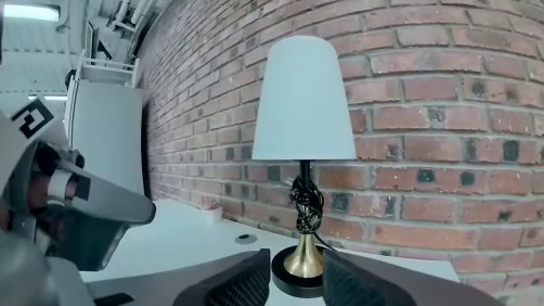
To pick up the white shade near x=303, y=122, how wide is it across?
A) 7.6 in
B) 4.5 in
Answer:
B)
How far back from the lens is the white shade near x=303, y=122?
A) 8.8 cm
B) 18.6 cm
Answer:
B)
